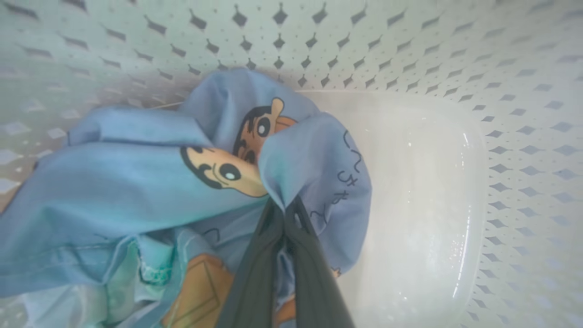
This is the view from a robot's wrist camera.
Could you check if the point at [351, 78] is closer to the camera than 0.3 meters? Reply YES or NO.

YES.

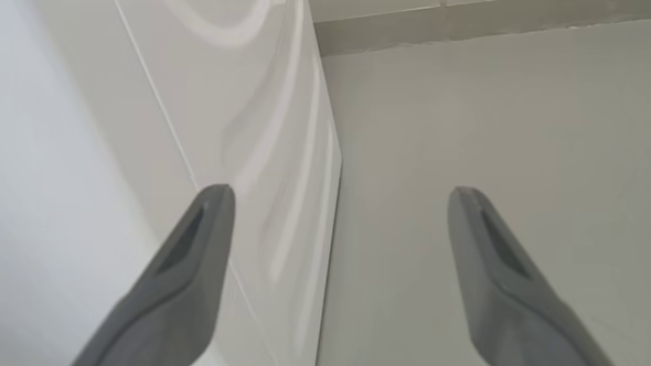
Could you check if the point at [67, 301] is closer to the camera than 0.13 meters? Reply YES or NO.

NO.

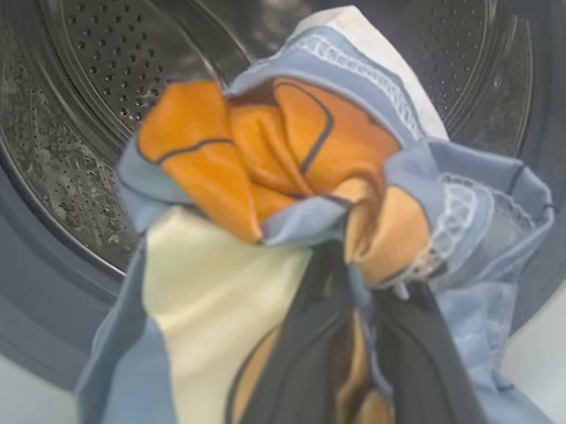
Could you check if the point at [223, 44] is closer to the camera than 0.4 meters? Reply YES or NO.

NO.

